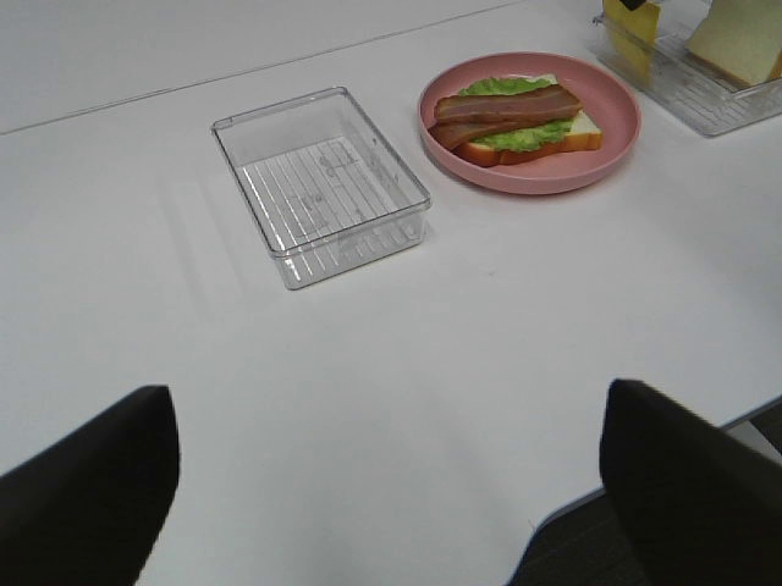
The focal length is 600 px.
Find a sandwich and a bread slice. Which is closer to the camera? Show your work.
Sandwich: at (504, 121), depth ≈ 56.0 cm
Bread slice: at (737, 39), depth ≈ 62.7 cm
Compare the depths: 56.0 < 62.7
Closer to the camera: sandwich
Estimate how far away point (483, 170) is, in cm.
52.8
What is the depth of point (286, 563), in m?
0.342
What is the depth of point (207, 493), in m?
0.371
